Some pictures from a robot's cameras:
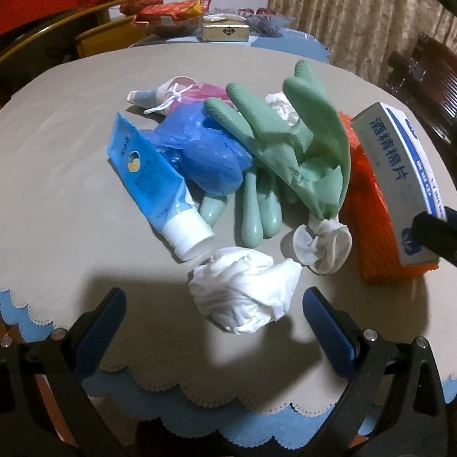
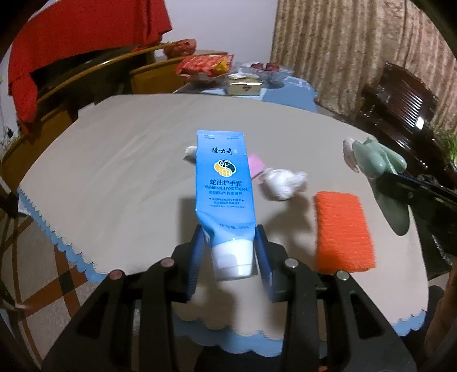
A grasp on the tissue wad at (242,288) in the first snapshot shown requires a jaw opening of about 6 cm.
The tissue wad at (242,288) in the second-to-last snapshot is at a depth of 10 cm.
